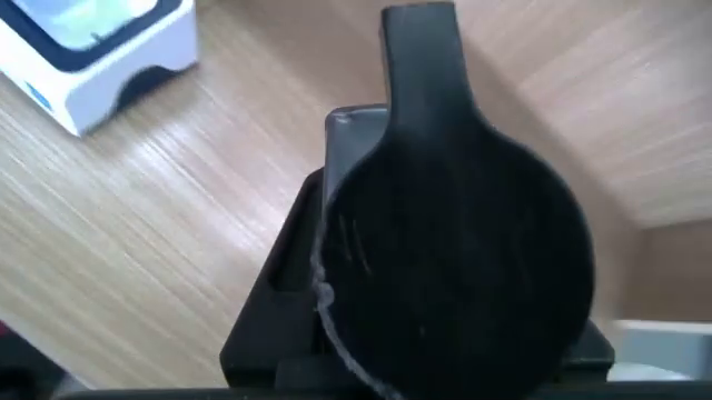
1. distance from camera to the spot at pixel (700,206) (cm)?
It's about 40 cm away.
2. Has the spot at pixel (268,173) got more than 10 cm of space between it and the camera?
yes
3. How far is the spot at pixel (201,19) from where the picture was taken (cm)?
Its depth is about 33 cm.
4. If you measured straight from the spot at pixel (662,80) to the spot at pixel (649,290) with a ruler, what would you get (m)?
Around 0.21 m, point to point.
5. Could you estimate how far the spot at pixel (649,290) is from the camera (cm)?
The spot at pixel (649,290) sits about 38 cm away.
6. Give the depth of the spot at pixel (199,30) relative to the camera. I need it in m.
Roughly 0.32 m from the viewpoint.
